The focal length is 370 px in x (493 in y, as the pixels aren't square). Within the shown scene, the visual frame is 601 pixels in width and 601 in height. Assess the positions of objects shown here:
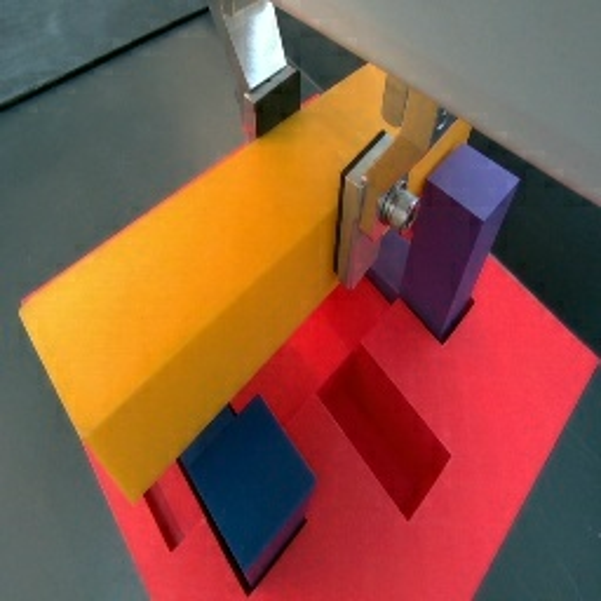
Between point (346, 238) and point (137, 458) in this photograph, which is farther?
point (346, 238)

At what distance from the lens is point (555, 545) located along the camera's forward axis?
21.5 centimetres

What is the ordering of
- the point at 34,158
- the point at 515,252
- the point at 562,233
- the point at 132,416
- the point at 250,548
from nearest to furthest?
the point at 132,416, the point at 250,548, the point at 562,233, the point at 515,252, the point at 34,158

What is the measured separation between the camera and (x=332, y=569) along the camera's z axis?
15.5 centimetres

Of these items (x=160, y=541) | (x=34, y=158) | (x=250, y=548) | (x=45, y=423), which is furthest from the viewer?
(x=34, y=158)

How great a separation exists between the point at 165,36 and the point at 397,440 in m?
0.395

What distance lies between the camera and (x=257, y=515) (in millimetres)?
112

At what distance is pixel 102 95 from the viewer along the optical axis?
356 millimetres

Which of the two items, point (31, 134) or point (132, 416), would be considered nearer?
point (132, 416)

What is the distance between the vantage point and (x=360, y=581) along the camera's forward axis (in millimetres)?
154

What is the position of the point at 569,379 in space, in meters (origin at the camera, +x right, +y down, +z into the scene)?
(0.150, 0.032, 0.197)

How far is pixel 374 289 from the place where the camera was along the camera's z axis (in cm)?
22.8

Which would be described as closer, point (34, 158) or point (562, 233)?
point (562, 233)

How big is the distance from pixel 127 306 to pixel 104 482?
10.4 centimetres

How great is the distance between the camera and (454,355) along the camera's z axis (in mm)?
201

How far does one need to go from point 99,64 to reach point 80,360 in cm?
38.2

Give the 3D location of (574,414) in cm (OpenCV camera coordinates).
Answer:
(19.2, 5.9, 24.9)

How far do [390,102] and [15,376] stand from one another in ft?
0.851

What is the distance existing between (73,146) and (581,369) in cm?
40.0

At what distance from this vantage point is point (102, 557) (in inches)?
7.85

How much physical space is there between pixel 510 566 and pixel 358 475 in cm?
11.5

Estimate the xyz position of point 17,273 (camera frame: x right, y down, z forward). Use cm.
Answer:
(-20.5, -1.5, 26.9)

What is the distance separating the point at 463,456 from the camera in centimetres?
17.8
